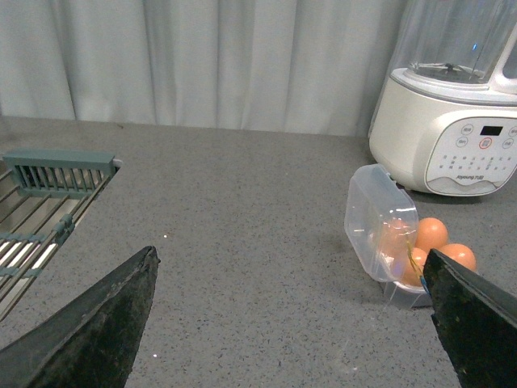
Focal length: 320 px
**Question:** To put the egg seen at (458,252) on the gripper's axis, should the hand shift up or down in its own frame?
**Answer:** Down.

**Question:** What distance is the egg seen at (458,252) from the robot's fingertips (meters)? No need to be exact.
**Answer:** 0.31 meters.

